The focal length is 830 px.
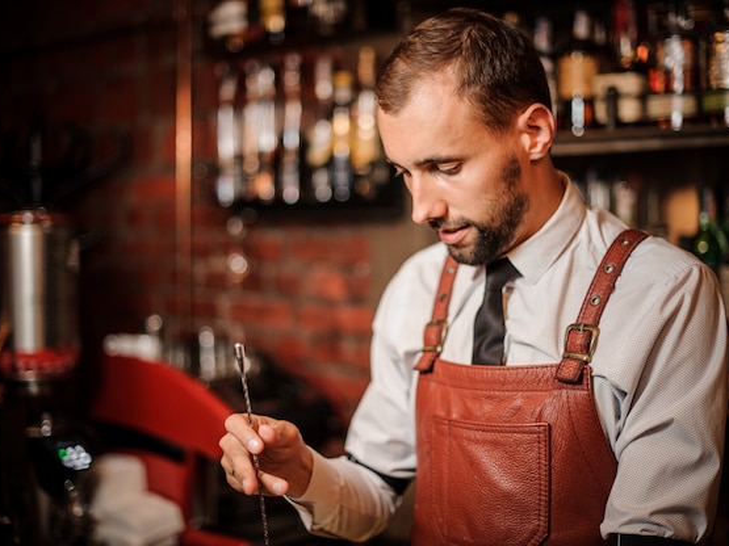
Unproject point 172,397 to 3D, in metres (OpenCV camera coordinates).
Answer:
(-0.48, 0.31, 2.11)

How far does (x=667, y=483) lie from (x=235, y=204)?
1.79 m

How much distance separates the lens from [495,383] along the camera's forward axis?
137 cm

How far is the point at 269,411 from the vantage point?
224 centimetres

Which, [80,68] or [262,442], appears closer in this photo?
[262,442]

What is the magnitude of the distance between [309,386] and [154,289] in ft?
2.79

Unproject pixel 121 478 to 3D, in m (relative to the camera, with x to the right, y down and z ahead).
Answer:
(-0.57, 0.48, 1.98)

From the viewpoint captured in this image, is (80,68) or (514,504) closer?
(514,504)

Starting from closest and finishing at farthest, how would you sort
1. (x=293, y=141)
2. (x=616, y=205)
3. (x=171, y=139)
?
(x=616, y=205) → (x=293, y=141) → (x=171, y=139)

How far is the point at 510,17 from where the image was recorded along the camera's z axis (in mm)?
2017

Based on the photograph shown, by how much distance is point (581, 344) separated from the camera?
4.27ft

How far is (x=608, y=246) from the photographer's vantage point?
1.44 metres

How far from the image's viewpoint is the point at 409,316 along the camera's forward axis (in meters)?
1.61

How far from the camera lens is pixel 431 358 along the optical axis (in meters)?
1.49

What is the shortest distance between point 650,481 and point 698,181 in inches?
37.4

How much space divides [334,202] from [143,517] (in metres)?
1.02

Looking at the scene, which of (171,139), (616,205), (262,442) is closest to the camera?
(262,442)

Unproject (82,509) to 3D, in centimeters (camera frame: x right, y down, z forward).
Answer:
(-60, 50, 178)

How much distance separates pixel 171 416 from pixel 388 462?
2.40 feet

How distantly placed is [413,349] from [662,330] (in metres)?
0.48

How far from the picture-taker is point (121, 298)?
3.28 metres

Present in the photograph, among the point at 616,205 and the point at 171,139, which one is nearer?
the point at 616,205

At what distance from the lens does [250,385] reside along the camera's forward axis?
2327mm
